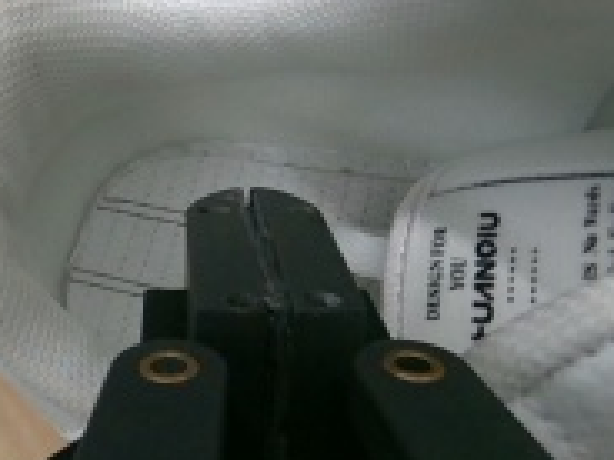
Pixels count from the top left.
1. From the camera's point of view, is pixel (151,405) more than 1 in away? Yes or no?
Yes.
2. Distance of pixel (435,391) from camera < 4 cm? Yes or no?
No.
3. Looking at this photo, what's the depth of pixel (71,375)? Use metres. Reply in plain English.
Relative to the camera, pixel (71,375) sits at a depth of 0.098 m.
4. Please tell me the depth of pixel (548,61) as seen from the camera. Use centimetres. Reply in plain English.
The depth of pixel (548,61) is 10.9 cm.
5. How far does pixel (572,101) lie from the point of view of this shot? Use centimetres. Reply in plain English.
The range from the camera to pixel (572,101) is 11.9 cm.
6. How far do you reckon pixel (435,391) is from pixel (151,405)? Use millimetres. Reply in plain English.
A straight line from pixel (435,391) to pixel (151,405) would be 26 mm long.
